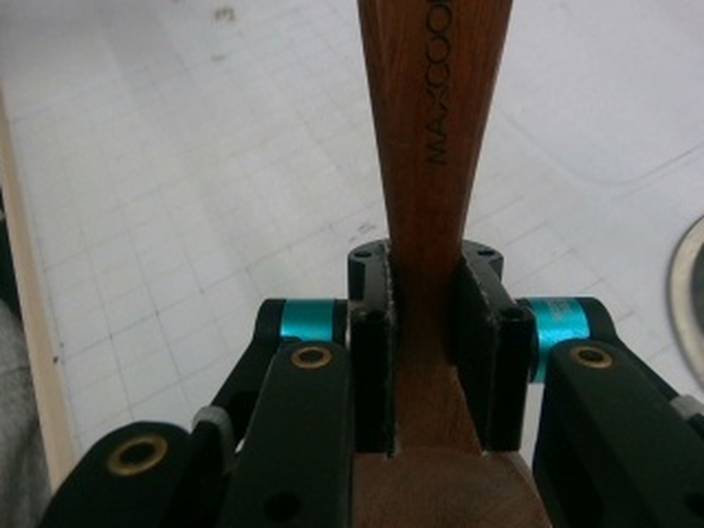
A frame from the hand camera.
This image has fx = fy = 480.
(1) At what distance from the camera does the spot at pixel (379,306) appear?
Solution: about 7.9 cm
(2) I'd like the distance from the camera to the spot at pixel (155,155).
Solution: about 29.7 cm
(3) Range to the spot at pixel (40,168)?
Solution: about 30.3 cm
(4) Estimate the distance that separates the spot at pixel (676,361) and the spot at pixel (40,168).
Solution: about 36.2 cm
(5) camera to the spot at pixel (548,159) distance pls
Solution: about 26.1 cm
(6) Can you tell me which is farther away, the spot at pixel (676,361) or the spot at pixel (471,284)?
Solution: the spot at pixel (676,361)
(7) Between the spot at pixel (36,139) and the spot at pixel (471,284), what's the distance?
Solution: about 33.6 cm
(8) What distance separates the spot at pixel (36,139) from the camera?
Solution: about 31.9 cm
